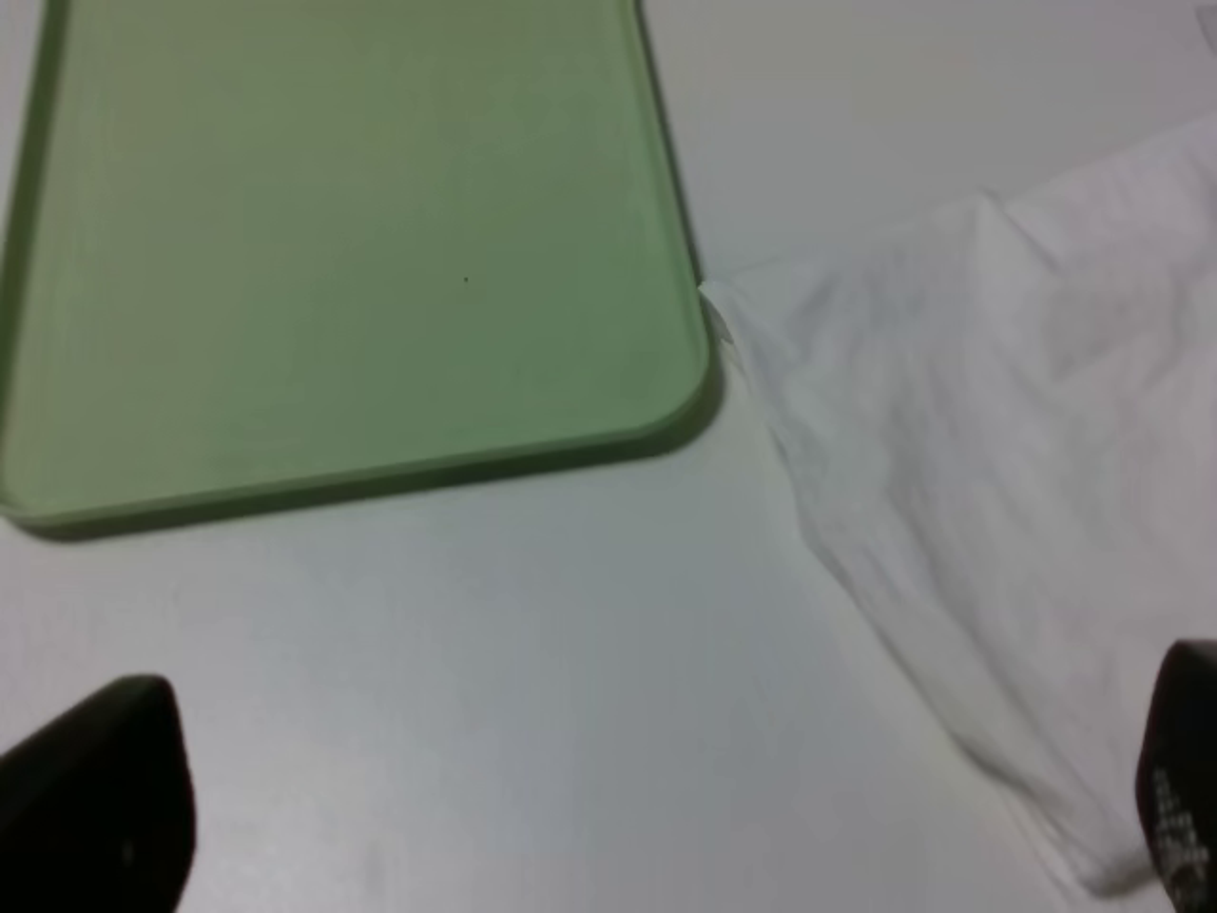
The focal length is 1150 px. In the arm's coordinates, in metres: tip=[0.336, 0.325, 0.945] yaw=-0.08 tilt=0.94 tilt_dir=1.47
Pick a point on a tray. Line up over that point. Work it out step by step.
Tray: at (331, 246)
Spot straight below the gripper: below the image
Error right in the image ~ -0.104 m
Error up in the image ~ 0.264 m
Image right, in the arm's axes = (cos(yaw), sin(yaw)) = (cos(-0.08), sin(-0.08)) = (0.997, -0.080)
Image up, in the arm's axes = (-sin(yaw), cos(yaw)) = (0.080, 0.997)
Move = error right * image right + error up * image up = -0.104 * (0.997, -0.080) + 0.264 * (0.080, 0.997) = (-0.083, 0.272) m
Target = tip + move = (0.336, 0.325) + (-0.083, 0.272) = (0.253, 0.597) m
Distance to move = sqrt((-0.083)**2 + 0.272**2) = 0.284 m
Lined up already (within 0.02 m)? 0.284 >= 0.02, so no
